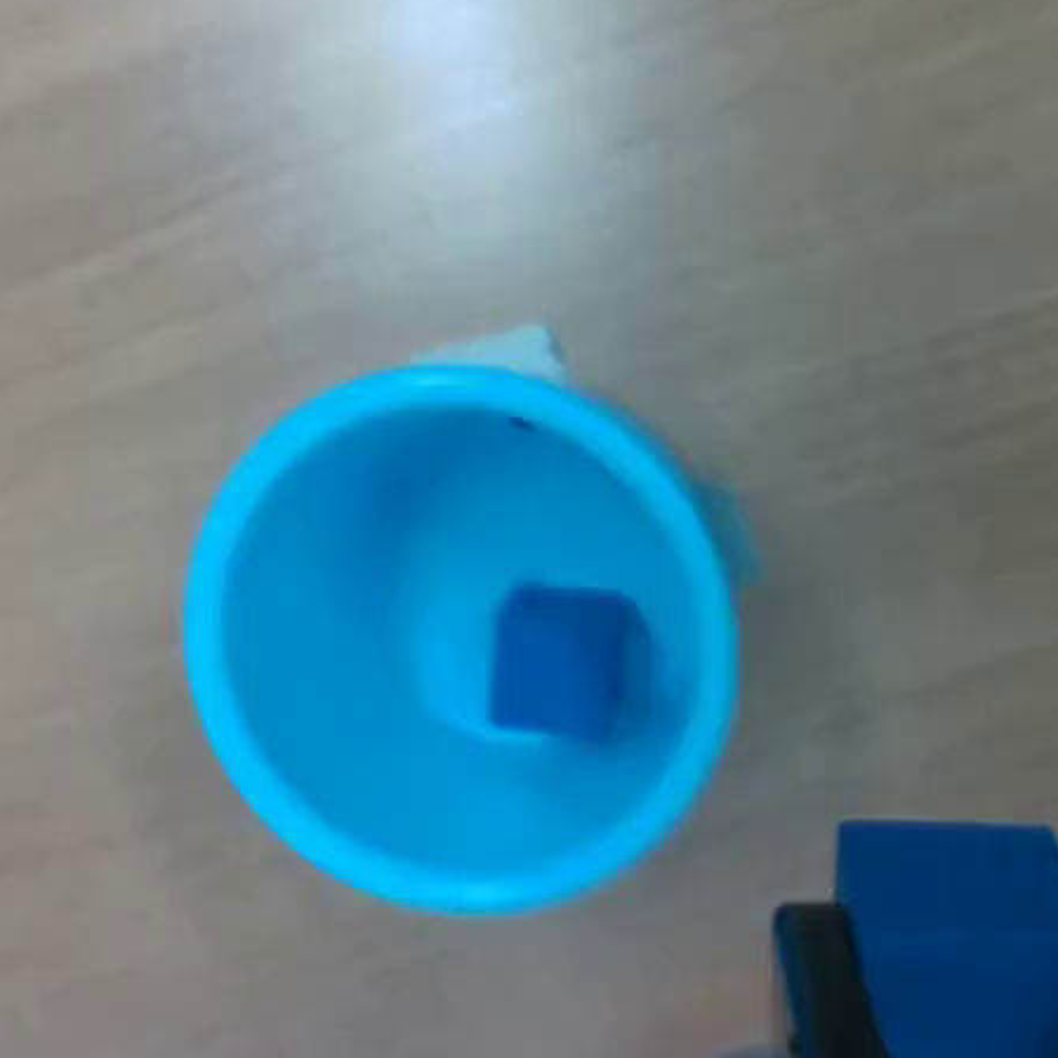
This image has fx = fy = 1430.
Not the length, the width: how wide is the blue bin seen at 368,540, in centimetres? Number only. 10.0
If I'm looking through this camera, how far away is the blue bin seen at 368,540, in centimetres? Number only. 31.2
